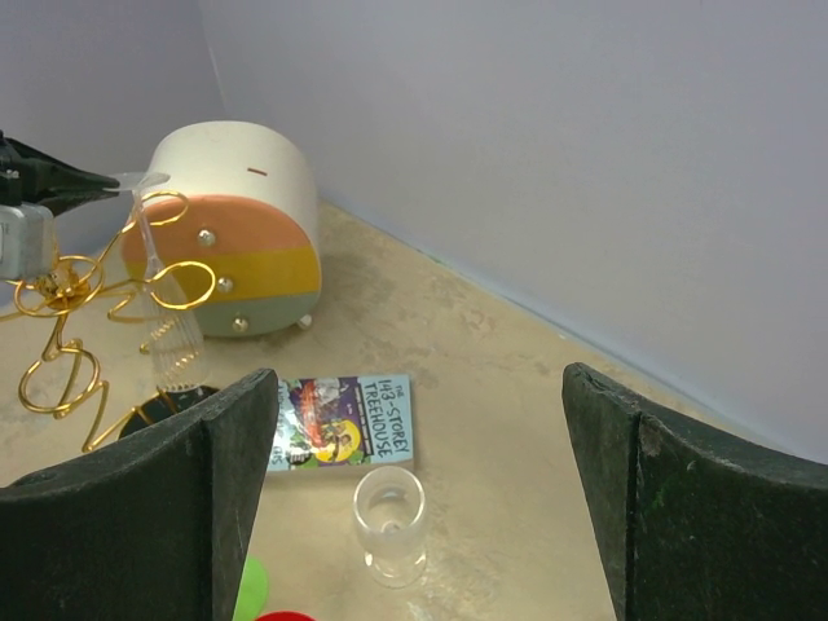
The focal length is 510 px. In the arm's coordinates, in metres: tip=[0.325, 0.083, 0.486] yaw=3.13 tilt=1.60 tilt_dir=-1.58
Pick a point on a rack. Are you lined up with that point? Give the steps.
Rack: pixel (52, 291)
Where the gripper would land, going straight down: below the image
Error right in the image: about -0.297 m
Error up in the image: about 0.194 m
Image right, in the arm's axes = (cos(yaw), sin(yaw)) = (cos(3.13), sin(3.13)) = (-1.000, 0.012)
Image up, in the arm's axes = (-sin(yaw), cos(yaw)) = (-0.012, -1.000)
Move = error right * image right + error up * image up = -0.297 * (-1.000, 0.012) + 0.194 * (-0.012, -1.000) = (0.295, -0.198) m
Goal = tip + move = (0.325, 0.083) + (0.295, -0.198) = (0.620, -0.115) m
Length of the move = sqrt(0.295^2 + (-0.198)^2) = 0.355 m
Lined up (within 0.02 m)? 0.355 >= 0.02, so no
